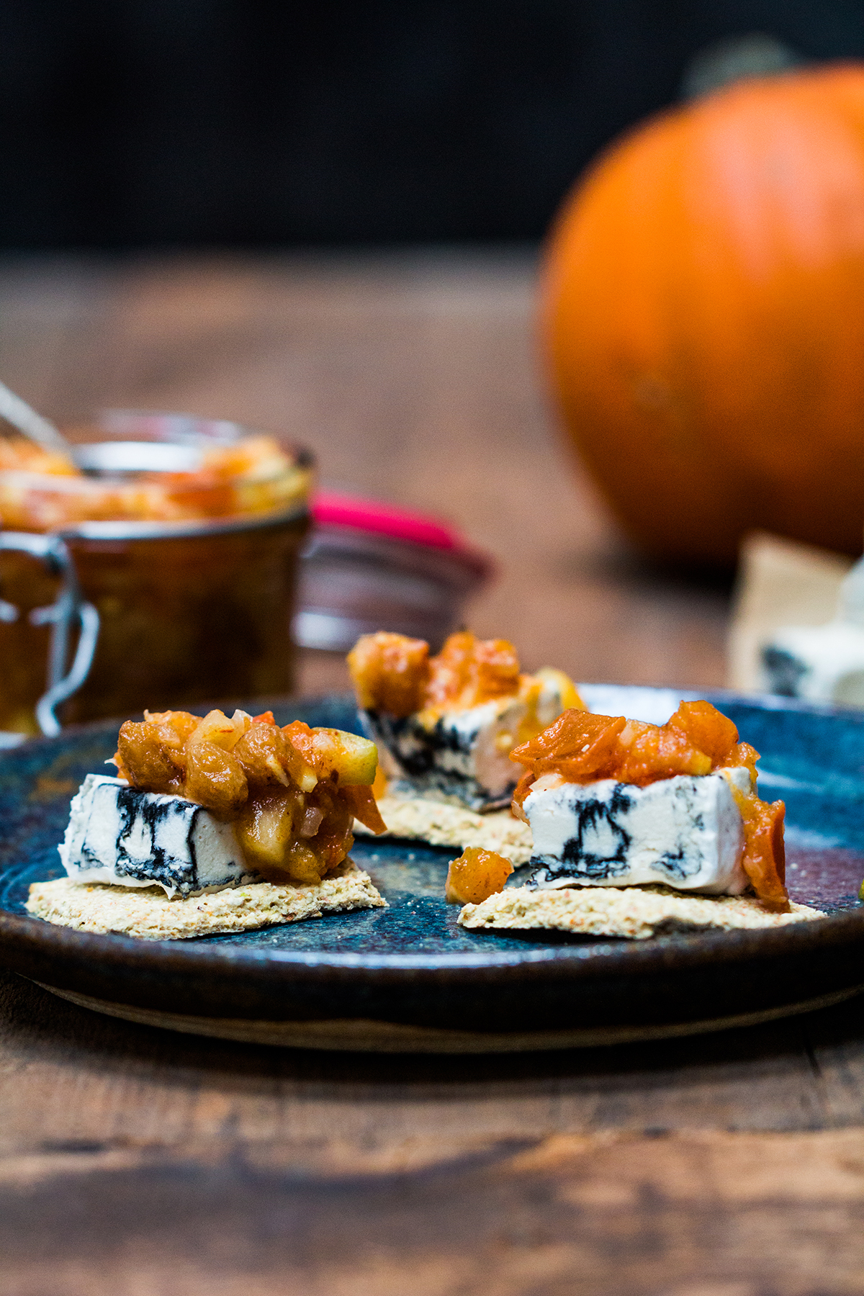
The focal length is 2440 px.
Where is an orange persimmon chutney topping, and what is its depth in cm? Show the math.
Position in the image: (661, 761)
Edge pixels: (549, 727), (783, 823)
Size in the image = √((783 − 549)² + (823 − 727)²) = 253 px
True size ≈ 4.4 cm
Distance from the camera = focal length × true size / size in the image = 2440 × 4.4 / 253 = 42.4 cm
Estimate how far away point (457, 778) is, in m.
0.474
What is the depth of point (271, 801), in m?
0.430
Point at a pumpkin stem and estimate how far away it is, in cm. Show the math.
Position in the image: (737, 63)
Edge pixels: (682, 79), (793, 50)
Size in the image = √((793 − 682)² + (79 − 50)²) = 115 px
True size ≈ 3.8 cm
Distance from the camera = focal length × true size / size in the image = 2440 × 3.8 / 115 = 80.6 cm
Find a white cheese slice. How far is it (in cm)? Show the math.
Position in the image: (640, 835)
Edge pixels: (534, 835), (741, 832)
Size in the image = √((741 − 534)² + (835 − 832)²) = 207 px
True size ≈ 3.6 cm
Distance from the camera = focal length × true size / size in the image = 2440 × 3.6 / 207 = 42.4 cm
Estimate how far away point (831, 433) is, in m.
0.728
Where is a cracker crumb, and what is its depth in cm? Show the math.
Position in the image: (622, 910)
Edge pixels: (461, 910), (824, 915)
Size in the image = √((824 − 461)² + (915 − 910)²) = 363 px
True size ≈ 6.2 cm
Distance from the camera = focal length × true size / size in the image = 2440 × 6.2 / 363 = 41.7 cm
